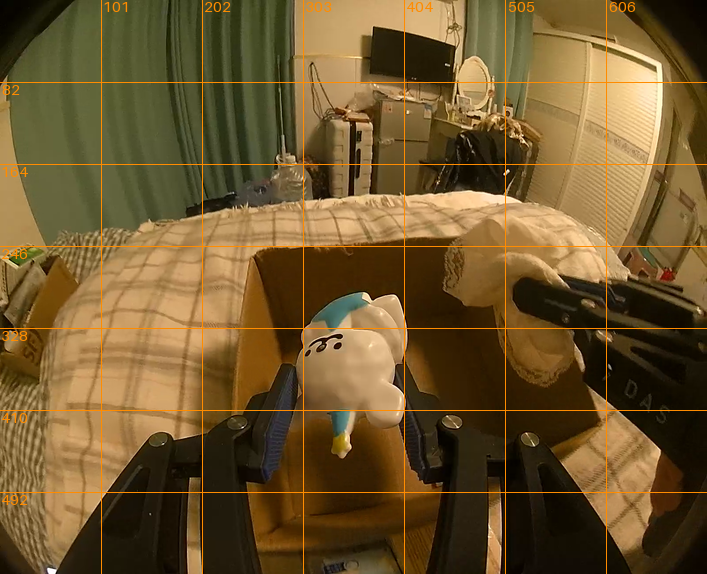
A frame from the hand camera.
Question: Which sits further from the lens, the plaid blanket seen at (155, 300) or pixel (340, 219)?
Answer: pixel (340, 219)

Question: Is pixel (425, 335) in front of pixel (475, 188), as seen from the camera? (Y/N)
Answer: Y.

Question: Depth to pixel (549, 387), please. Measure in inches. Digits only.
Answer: 6.2

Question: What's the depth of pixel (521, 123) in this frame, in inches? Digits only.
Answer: 66.2

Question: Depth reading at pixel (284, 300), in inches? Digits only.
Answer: 8.9

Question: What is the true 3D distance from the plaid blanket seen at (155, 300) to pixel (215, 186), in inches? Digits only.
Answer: 83.7

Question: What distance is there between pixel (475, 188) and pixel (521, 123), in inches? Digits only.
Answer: 59.2

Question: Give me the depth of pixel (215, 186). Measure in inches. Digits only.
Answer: 76.1

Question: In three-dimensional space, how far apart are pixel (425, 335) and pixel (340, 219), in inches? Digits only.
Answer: 8.9

